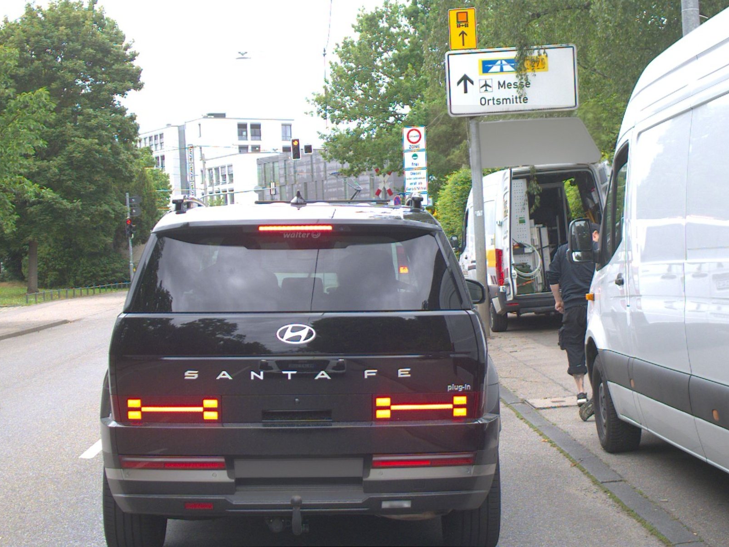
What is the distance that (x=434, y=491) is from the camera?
21.9ft

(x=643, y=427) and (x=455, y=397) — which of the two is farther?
(x=643, y=427)

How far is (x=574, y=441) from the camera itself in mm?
11920

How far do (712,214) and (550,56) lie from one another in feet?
54.4

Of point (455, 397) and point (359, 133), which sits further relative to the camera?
point (359, 133)

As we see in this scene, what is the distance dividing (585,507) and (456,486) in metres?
2.68

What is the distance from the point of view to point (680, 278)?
8312 mm

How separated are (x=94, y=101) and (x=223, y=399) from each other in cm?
5460

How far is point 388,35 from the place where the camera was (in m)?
63.8

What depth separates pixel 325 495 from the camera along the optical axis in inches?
265

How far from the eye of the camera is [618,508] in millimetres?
9104

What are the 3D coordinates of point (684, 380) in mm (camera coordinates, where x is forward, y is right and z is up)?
(8282, 1693, -564)

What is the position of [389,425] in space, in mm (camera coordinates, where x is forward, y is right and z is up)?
(6714, 109, -648)

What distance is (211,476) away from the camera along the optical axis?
263 inches

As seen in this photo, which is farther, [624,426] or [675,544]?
[624,426]

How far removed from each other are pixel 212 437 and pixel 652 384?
370 centimetres

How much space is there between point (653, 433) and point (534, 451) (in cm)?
207

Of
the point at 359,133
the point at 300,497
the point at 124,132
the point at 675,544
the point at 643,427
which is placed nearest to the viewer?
the point at 300,497

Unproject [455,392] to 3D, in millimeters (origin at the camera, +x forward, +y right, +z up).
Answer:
(6719, 392, -507)

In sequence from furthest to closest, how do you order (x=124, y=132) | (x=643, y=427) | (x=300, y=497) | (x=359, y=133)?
(x=359, y=133) → (x=124, y=132) → (x=643, y=427) → (x=300, y=497)

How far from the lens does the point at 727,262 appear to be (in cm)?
734

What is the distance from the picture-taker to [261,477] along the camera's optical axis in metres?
6.78

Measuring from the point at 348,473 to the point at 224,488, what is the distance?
535 mm
